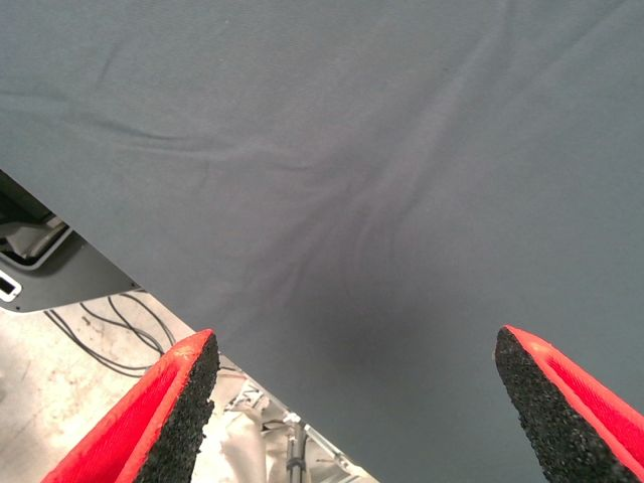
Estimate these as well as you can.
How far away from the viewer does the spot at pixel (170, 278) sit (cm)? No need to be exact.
The depth is 25 cm.
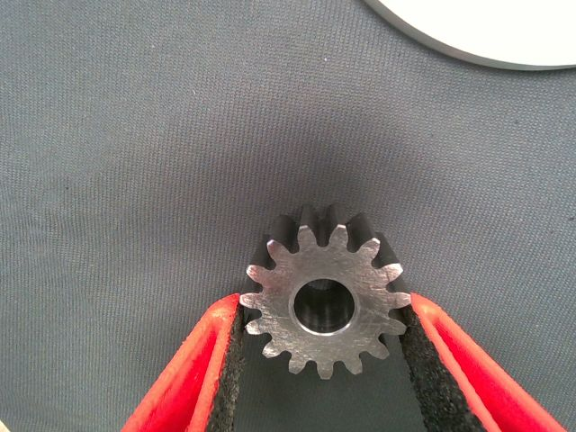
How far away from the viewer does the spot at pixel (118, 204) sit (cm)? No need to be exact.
The depth is 11 cm.
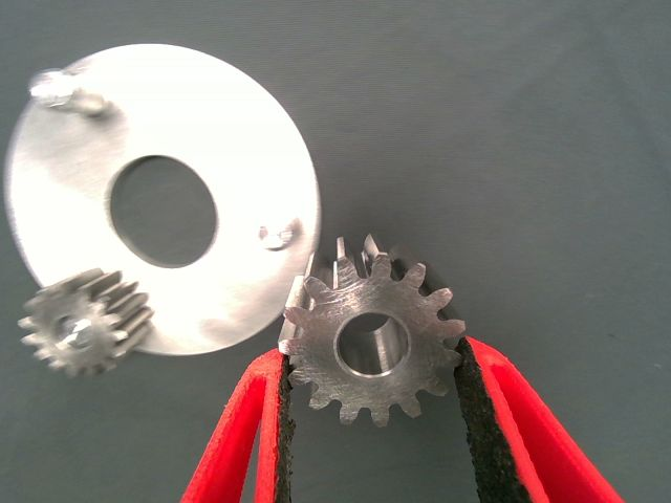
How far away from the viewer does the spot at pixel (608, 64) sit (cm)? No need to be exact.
The depth is 16 cm.
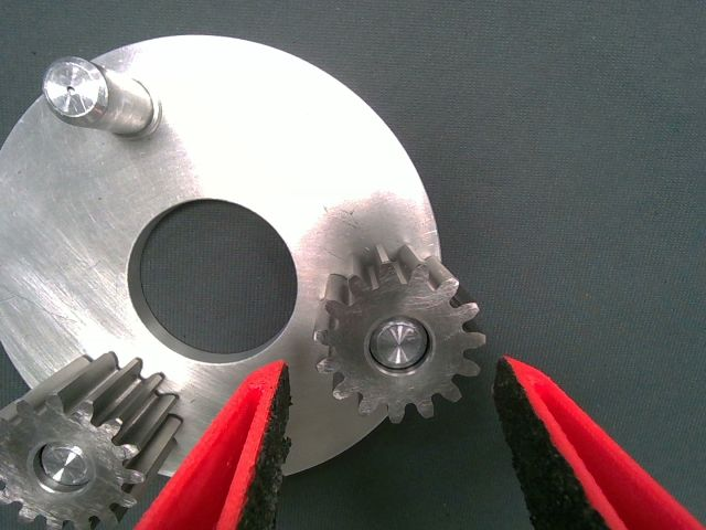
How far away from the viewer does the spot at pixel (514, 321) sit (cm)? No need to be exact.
The depth is 14 cm.
